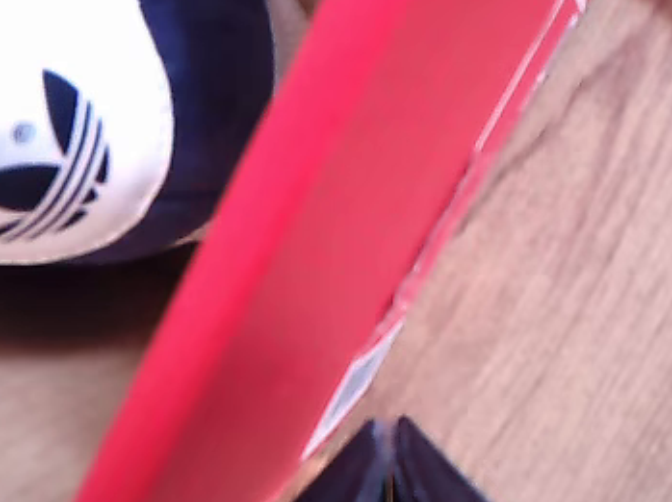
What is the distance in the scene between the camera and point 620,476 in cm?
17.3

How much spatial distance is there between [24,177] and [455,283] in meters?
0.099

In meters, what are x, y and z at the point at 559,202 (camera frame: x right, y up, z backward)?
(0.044, 0.010, -0.172)

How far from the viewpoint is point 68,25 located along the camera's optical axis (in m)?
0.100

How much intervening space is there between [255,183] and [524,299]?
0.119 metres

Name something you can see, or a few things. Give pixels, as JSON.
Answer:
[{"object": "box wall", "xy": [364, 225]}]

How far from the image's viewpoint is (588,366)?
17.3 centimetres

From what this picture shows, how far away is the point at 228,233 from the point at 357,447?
59mm

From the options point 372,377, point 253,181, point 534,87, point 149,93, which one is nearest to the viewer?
point 253,181

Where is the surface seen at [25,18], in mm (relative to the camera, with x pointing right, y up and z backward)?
(-34, 26, -98)

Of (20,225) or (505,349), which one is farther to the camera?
(505,349)

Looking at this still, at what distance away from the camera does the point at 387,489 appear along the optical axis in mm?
112

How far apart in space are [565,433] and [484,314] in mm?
29

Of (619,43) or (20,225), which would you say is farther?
(619,43)

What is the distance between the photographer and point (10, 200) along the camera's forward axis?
0.105 meters

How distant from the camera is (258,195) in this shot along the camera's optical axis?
67mm

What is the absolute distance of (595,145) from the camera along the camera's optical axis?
0.552 ft

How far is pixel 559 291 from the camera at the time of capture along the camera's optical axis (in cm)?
17.3
